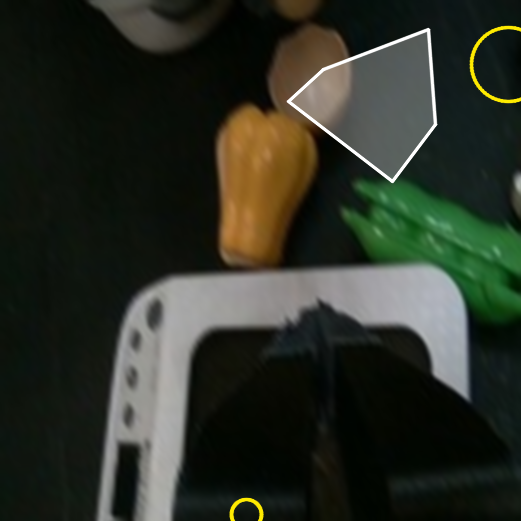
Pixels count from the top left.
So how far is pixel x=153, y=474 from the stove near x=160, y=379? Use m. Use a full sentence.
Measured point to point, pixel x=153, y=474 and the stove near x=160, y=379 are 0.036 m apart.
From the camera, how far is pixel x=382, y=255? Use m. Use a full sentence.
In this image, the depth of pixel x=382, y=255 is roughly 0.234 m.
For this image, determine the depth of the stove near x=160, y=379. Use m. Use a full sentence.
The stove near x=160, y=379 lies at roughly 0.265 m from the camera.
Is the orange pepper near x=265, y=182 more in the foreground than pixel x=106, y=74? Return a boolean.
true
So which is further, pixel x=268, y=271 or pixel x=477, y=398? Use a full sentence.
When pixel x=268, y=271 and pixel x=477, y=398 are compared by camera distance, the farther is pixel x=268, y=271.
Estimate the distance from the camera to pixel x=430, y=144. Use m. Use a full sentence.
The distance between the camera and pixel x=430, y=144 comes out to 0.254 m.
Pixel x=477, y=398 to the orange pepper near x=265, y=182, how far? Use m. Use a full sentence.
Going straight from pixel x=477, y=398 to the orange pepper near x=265, y=182 covers 0.127 m.
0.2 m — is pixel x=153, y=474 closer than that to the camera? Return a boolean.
false
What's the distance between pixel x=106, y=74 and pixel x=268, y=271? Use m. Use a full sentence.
distance from pixel x=106, y=74 to pixel x=268, y=271 is roughly 0.179 m
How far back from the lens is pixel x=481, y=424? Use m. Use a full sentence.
The depth at pixel x=481, y=424 is 0.082 m.
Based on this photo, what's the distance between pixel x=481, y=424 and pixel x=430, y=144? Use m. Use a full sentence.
A straight line from pixel x=481, y=424 to pixel x=430, y=144 would be 0.191 m long.
